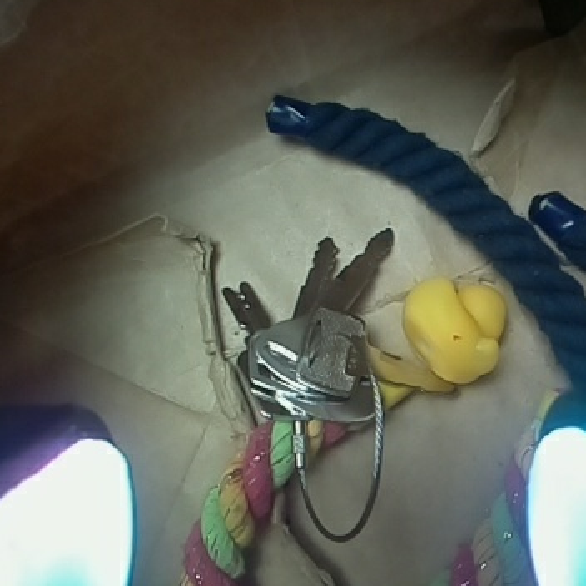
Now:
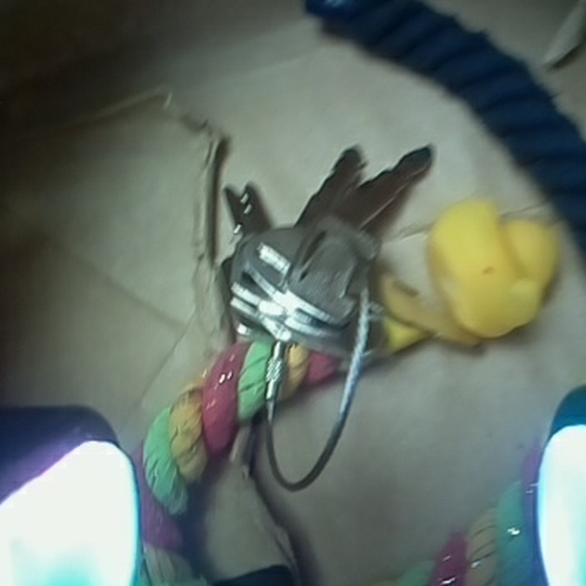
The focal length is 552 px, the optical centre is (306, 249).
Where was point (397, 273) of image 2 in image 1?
[380, 341]
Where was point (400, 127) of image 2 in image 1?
[361, 215]
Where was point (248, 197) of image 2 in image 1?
[246, 295]
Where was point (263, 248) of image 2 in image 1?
[273, 344]
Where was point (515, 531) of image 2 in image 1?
[508, 535]
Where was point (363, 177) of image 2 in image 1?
[340, 264]
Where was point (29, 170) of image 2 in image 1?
[39, 295]
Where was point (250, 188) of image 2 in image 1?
[245, 287]
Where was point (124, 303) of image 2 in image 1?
[150, 402]
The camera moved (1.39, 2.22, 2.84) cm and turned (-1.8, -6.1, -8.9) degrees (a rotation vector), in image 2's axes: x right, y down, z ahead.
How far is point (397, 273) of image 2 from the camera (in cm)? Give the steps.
In image 1: (380, 341)
Lens distortion: small
With the camera's turn undone = (380, 341) rotated by (1.8, 6.1, 8.9) degrees = (426, 340)
Parallax in y = 340 − 273 = 67 px
Pixels from centre = 340 − 249 = 91 px
Depth = (focal length × move down − pixels from centre × move ahead) ÷ parallax = (552 × 2.22 − 91 × 2.84) ÷ 67 = (1225.44 − 258.44) ÷ 67 = 967 ÷ 67 = 14.4 cm
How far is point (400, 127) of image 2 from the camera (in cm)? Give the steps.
In image 1: (361, 215)
Lens distortion: small
With the camera's turn undone = (361, 215) rotated by (1.8, 6.1, 8.9) degrees = (427, 211)
Parallax in y = 211 − 127 = 84 px
Pixels from centre = 211 − 249 = -38 px
Depth = (focal length × move down − pixels from centre × move ahead) ÷ parallax = (552 × 2.22 − (-38) × 2.84) ÷ 84 = (1225.44 − (-107.92)) ÷ 84 = 1333.36 ÷ 84 = 15.9 cm
